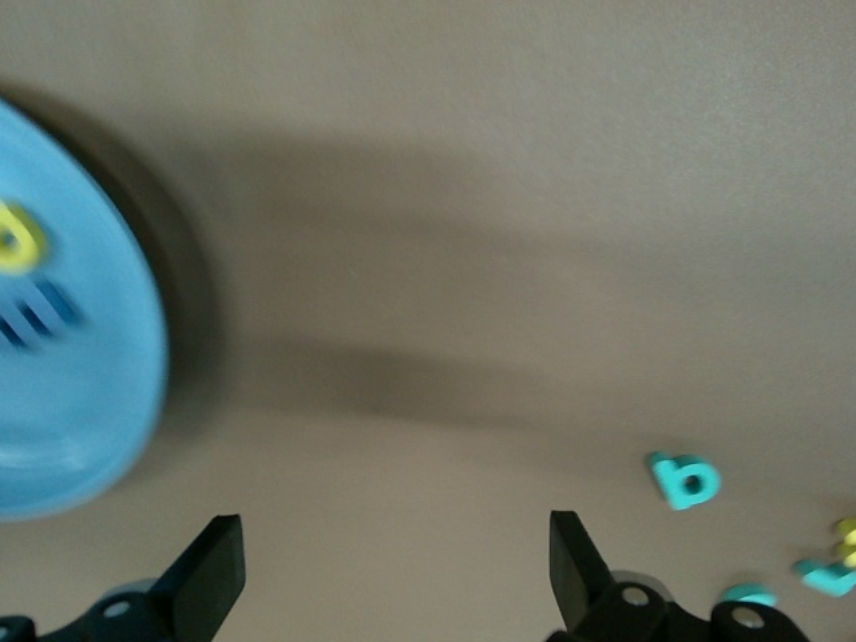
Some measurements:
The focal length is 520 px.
The left/right displacement of the blue plate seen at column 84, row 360 relative to the tool tip is 150 millimetres left.
The up/down offset of the blue plate from the tool axis, in the end effector's frame, is 40 millimetres up.
